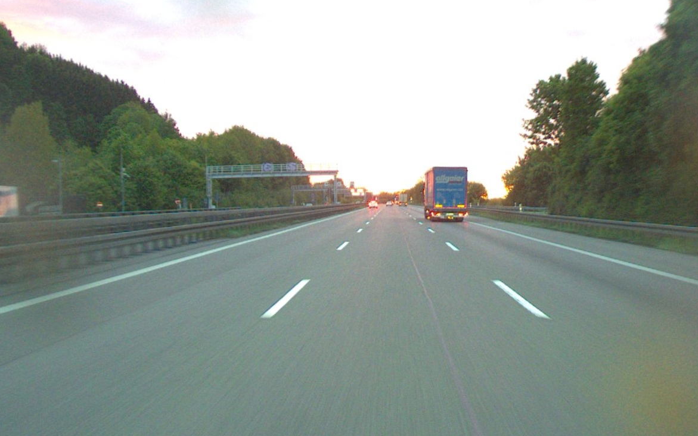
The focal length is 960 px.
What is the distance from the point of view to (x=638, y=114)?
5021 cm

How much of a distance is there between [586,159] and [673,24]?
32448 mm

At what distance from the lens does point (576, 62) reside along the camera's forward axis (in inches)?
2807

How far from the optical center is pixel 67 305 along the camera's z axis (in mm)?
15753

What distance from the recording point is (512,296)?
634 inches

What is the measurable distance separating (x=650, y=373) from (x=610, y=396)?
1.31 meters

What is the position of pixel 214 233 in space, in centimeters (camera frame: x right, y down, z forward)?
(-595, 64, 4334)

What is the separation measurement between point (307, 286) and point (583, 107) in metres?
55.3

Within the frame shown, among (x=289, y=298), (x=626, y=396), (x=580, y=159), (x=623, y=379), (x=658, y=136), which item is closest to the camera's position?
(x=626, y=396)

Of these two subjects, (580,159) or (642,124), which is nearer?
(642,124)

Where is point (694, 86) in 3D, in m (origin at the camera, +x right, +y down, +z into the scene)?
(12.48, -4.54, 33.95)

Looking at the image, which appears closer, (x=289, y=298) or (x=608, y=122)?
(x=289, y=298)

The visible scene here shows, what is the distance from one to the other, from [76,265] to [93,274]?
2.09ft

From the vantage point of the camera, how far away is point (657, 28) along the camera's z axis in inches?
1559

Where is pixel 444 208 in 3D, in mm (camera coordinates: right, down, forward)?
(7114, -715, 71332)

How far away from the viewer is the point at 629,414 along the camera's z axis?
23.1ft

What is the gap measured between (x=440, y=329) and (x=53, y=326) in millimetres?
5095

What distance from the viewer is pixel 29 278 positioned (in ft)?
67.1

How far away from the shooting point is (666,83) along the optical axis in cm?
4494

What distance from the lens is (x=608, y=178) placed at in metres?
59.3

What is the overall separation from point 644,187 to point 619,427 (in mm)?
45965

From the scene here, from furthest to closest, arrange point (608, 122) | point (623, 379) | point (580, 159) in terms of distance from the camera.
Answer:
point (580, 159) > point (608, 122) > point (623, 379)

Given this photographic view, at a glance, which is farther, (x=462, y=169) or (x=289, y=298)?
(x=462, y=169)
